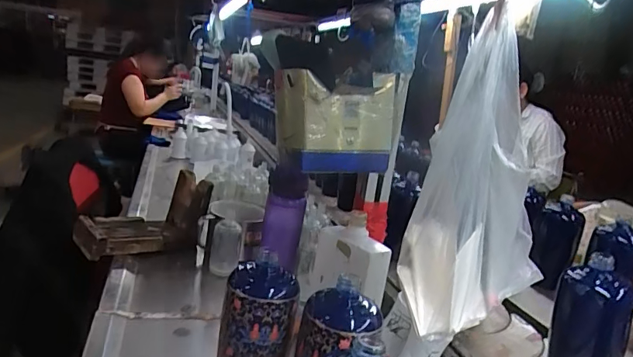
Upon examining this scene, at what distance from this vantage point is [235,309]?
495mm

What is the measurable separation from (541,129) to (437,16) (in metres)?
0.688

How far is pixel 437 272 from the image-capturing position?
491 millimetres

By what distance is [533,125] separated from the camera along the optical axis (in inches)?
83.76

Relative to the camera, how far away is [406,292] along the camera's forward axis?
50.0 centimetres

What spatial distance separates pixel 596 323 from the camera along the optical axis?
1.999ft

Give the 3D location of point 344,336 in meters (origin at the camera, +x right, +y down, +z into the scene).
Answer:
(0.026, 0.151, 0.447)

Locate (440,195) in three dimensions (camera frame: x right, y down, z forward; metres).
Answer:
(0.129, 0.017, 0.489)

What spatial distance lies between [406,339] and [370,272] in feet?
0.408

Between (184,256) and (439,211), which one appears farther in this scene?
(184,256)

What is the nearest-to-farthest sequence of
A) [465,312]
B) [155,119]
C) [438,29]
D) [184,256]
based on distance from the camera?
[465,312], [184,256], [438,29], [155,119]

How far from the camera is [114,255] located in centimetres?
84.5

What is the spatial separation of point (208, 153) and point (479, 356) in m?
1.320

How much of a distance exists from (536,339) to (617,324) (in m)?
0.178

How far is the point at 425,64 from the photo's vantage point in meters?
2.111

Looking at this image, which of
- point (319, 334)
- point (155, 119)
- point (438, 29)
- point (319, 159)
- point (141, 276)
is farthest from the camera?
point (155, 119)

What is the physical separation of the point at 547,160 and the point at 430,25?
0.801 m

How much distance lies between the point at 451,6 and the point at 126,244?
5.905ft

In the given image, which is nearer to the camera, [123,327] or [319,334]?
[319,334]

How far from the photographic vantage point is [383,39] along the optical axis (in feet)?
2.272

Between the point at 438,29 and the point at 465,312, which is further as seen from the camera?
the point at 438,29

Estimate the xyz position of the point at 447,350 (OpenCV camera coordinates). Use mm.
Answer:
(185, 243, 667)

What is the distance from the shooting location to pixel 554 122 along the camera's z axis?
2165mm
